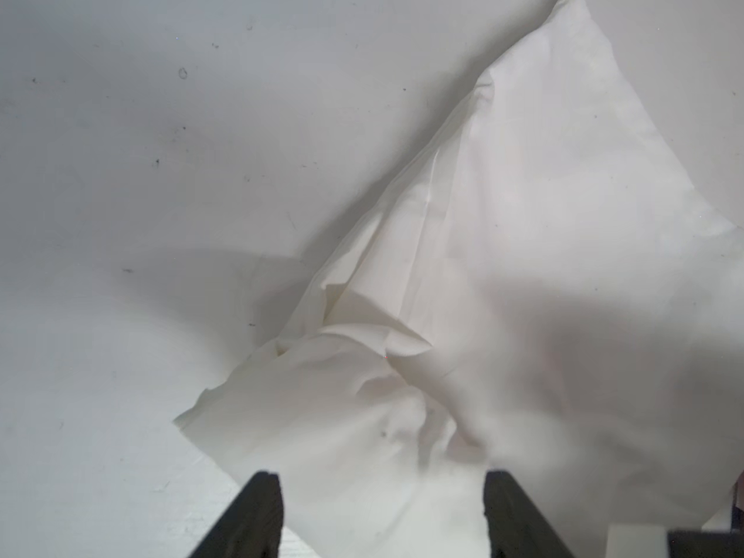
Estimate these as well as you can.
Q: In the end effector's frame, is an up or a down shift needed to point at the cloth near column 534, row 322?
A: down
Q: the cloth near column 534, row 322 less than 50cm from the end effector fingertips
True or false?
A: true
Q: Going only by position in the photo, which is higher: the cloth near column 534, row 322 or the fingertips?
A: the cloth near column 534, row 322
